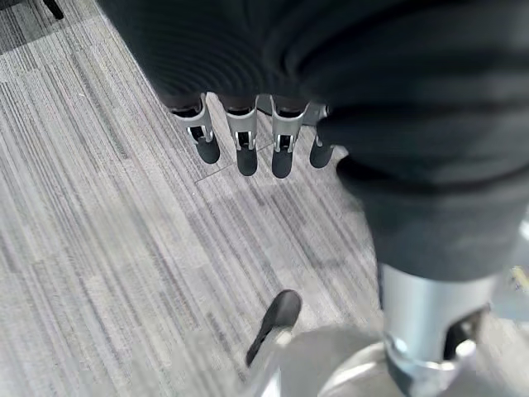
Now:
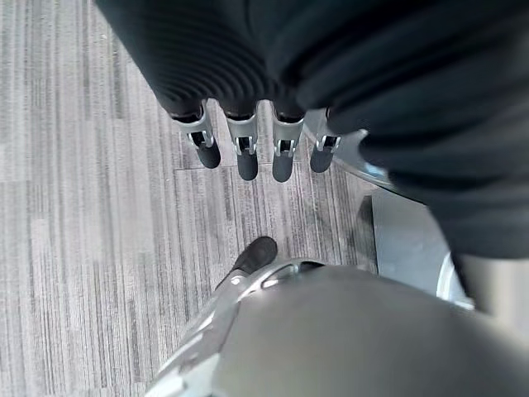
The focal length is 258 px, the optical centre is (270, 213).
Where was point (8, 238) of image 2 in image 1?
[69, 308]
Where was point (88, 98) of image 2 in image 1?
[90, 153]
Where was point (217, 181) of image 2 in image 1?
[237, 176]
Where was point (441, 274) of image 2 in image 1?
hidden
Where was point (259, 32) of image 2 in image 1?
on the gripper
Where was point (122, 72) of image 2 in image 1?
[111, 118]
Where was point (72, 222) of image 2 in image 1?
[123, 266]
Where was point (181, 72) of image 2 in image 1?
on the gripper
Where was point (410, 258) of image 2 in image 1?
hidden
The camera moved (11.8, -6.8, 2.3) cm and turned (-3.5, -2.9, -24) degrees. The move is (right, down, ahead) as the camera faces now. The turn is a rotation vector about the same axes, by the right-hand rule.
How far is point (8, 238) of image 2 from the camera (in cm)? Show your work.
Match in image 1: (69, 308)
Lens distortion: small
Corrected for the turn = (69, 308) rotated by (3.5, 2.9, 24) degrees = (74, 205)
Parallax in x = 74 - 8 = 66 px
Pixels from centre = 74 - 270 = -196 px
Depth = (focal length · move right - pixels from centre · move ahead) / parallax = (258 · 11.8 - (-196) · 2.3) / 66 = (3044.4 - (-450.8)) / 66 = 3495.2 / 66 = 53.0 cm
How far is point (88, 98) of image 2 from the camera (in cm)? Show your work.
Match in image 1: (90, 153)
Lens distortion: small
Corrected for the turn = (90, 153) rotated by (3.5, 2.9, 24) degrees = (147, 73)
Parallax in x = 147 - 88 = 59 px
Pixels from centre = 147 - 270 = -123 px
Depth = (focal length · move right - pixels from centre · move ahead) / parallax = (258 · 11.8 - (-123) · 2.3) / 59 = (3044.4 - (-282.9)) / 59 = 3327.3 / 59 = 56.4 cm
